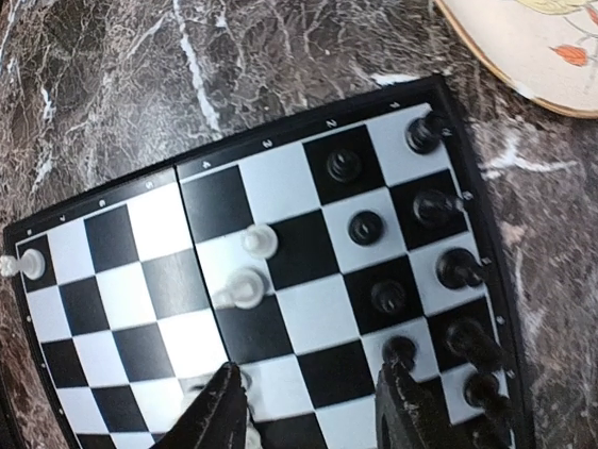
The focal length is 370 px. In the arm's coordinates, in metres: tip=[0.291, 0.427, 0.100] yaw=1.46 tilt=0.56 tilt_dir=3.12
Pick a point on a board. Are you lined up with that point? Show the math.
Board: at (319, 311)
Going straight down, the gripper lands at: (319, 323)
Error right in the image ≈ -0.001 m
Error up in the image ≈ 0.006 m
Image right, in the arm's axes = (cos(yaw), sin(yaw)) = (cos(1.46), sin(1.46)) = (0.111, 0.994)
Image up, in the arm's axes = (-sin(yaw), cos(yaw)) = (-0.994, 0.111)
Move = error right * image right + error up * image up = -0.001 * (0.111, 0.994) + 0.006 * (-0.994, 0.111) = (-0.006, 0.000) m
New position = tip + move = (0.291, 0.427) + (-0.006, 0.000) = (0.285, 0.427) m
Distance to move = sqrt((-0.006)^2 + 0.000^2) = 0.006 m
Lined up (within 0.02 m)? 0.006 < 0.02, so yes
